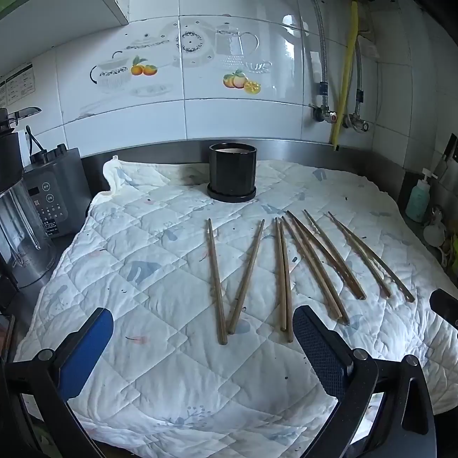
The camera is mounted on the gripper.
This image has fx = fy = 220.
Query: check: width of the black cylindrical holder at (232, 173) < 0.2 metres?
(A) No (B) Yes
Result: B
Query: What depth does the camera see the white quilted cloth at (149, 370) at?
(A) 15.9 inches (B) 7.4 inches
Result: B
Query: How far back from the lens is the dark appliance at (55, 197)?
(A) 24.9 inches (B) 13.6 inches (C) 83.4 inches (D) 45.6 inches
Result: B
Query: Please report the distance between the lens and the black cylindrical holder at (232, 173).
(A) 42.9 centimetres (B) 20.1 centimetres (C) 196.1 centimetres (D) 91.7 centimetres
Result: A
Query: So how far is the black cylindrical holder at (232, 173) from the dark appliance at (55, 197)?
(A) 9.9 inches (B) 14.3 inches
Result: B
